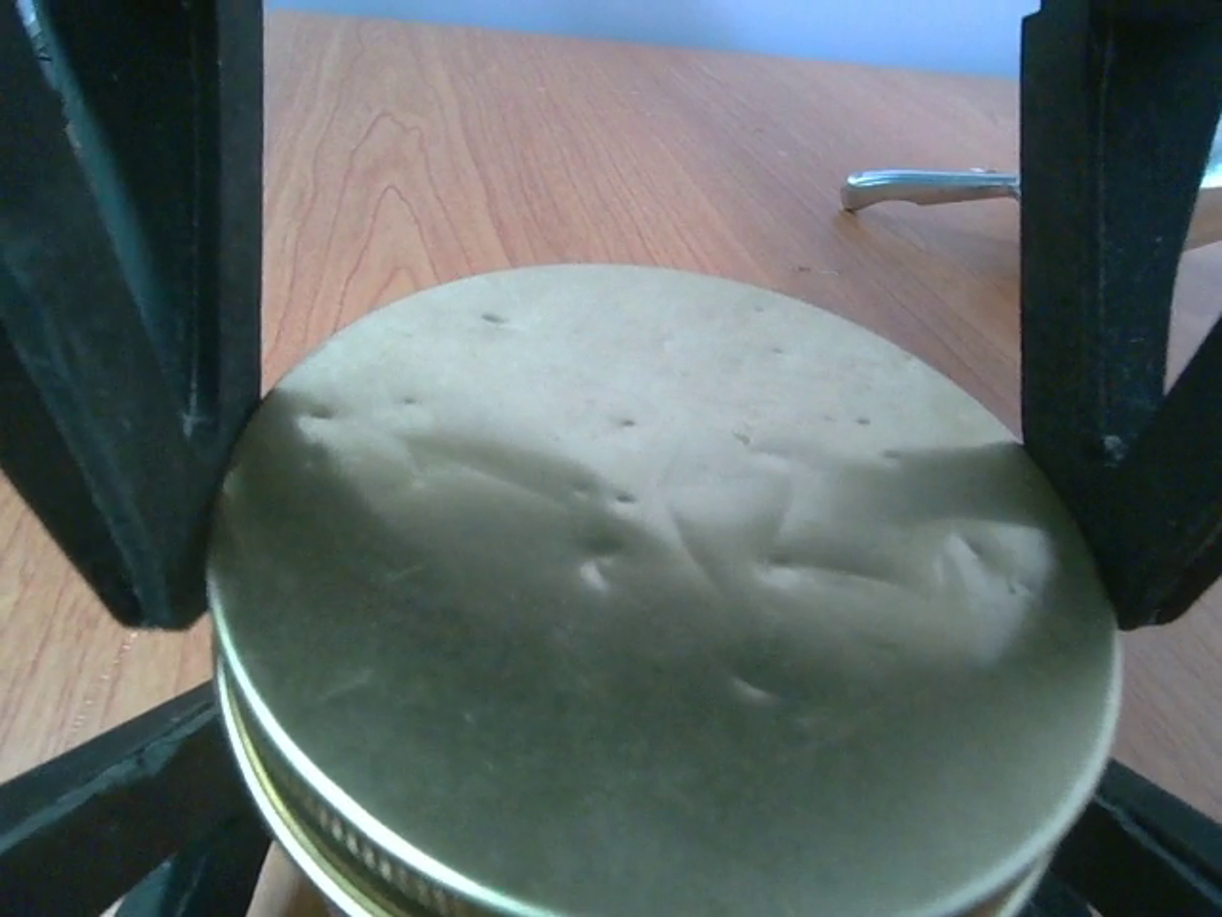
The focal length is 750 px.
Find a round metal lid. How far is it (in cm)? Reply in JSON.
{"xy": [638, 593], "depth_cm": 6.2}
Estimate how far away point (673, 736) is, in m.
0.053
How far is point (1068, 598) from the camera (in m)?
0.066
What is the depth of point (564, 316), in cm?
8.8
